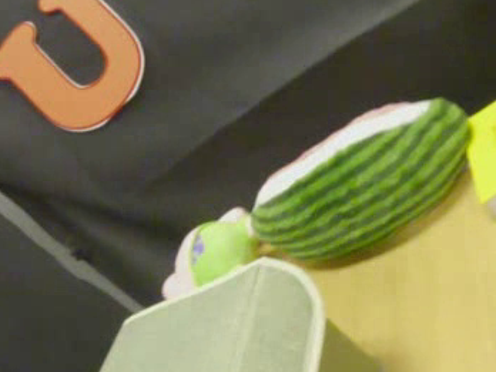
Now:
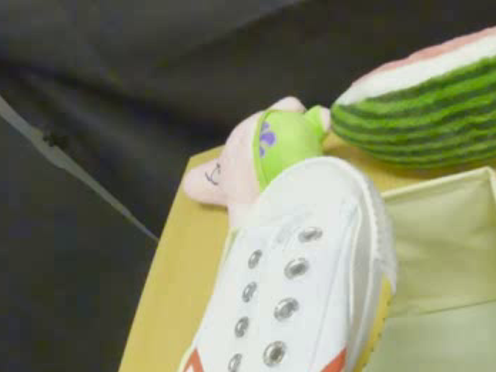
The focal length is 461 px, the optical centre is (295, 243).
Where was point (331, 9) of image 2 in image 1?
[261, 122]
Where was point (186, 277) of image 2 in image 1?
hidden
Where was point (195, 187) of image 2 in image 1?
[173, 288]
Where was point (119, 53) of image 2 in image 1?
[111, 179]
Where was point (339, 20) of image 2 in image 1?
[271, 130]
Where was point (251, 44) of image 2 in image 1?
[208, 162]
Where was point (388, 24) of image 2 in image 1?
[312, 126]
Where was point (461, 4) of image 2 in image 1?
[369, 94]
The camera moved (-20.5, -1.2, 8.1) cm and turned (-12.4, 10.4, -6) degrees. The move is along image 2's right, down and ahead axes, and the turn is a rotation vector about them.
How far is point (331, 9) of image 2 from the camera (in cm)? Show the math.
In image 1: (261, 122)
Lens distortion: too large to triangulate
Estimated depth ≈ 58.3 cm
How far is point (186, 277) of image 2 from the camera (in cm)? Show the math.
In image 1: hidden, so can't triangulate
Estimated depth ≈ 61.2 cm
